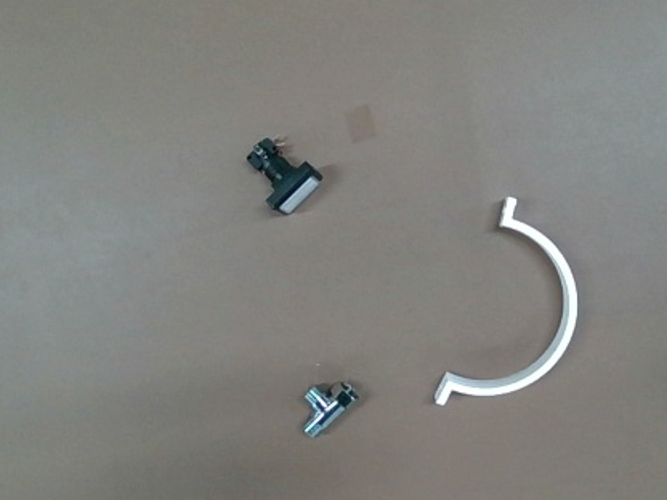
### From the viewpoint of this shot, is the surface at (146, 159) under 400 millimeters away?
no

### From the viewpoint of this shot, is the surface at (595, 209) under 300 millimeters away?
no

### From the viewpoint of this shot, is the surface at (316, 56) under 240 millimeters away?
no

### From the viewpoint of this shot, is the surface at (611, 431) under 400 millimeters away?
no

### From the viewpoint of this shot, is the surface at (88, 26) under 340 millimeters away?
no

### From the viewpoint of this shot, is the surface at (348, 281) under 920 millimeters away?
yes

